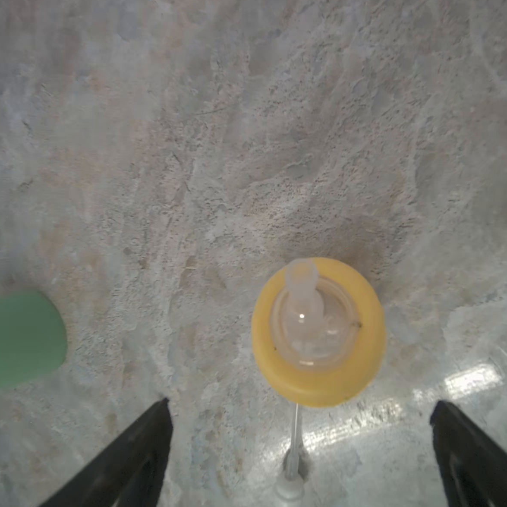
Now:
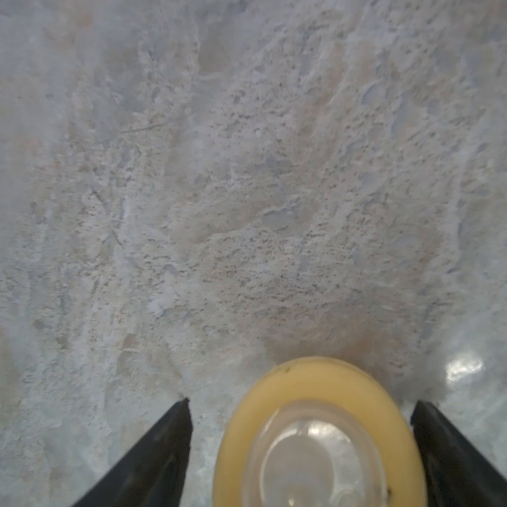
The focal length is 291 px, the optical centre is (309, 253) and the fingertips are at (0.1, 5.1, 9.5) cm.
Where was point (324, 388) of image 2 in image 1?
[323, 268]
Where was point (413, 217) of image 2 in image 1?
[385, 167]
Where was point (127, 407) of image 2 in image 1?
[185, 312]
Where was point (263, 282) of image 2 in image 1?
[285, 215]
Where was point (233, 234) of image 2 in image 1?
[266, 182]
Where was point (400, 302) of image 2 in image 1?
[377, 226]
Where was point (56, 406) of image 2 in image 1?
[133, 313]
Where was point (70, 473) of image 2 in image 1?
[139, 367]
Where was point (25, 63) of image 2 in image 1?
[135, 71]
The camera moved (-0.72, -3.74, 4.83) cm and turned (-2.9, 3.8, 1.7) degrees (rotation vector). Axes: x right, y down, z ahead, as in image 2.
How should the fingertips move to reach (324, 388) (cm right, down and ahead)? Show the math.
Same point in image 1: (323, 268)
Lens distortion: small
Corrected for the turn = (323, 268) rotated by (2.9, -3.8, -1.7) degrees = (304, 253)
Disparity in y = 253 - 388 = -135 px
Pixels from centre = 253 - 253 = 0 px
Depth = (focal length * move down - pixels from centre * move ahead) / disparity = (291 * (-3.74) - 0 * 4.83) / (-135) = (-1088.34 - 0) / (-135) = -1088.34 / (-135) = 8.1 cm
Right of the camera ~ 0.4 cm
Down from the camera ~ 3.5 cm
From the fingertips = (right, down, depth) - fingertips = (0.4, 3.5, 8.1) - (0.1, 5.1, 9.5) = (0.3, -1.6, -1.4) cm
If I closed now, would that point be between the fingertips? no
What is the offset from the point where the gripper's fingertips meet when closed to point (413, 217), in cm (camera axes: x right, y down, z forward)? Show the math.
Same point in image 1: (385, 167)
Lens distortion: small, but non-square pixels can throw off triangulation
Depth ~ 9.6 cm
Right of the camera = (x - centre x) * depth / focal length = (413 - 309) * 9.6 / 291 = 3.4 cm
Down from the camera = (y - centre y) * depth / focal length = (217 - 253) * 9.6 / 291 = -1.2 cm
From the fingertips = (right, down, depth) - fingertips = (3.4, -1.2, 9.6) - (0.1, 5.1, 9.5) = (3.3, -6.3, 0.1) cm
If I closed now, would that point be between the fingertips? no
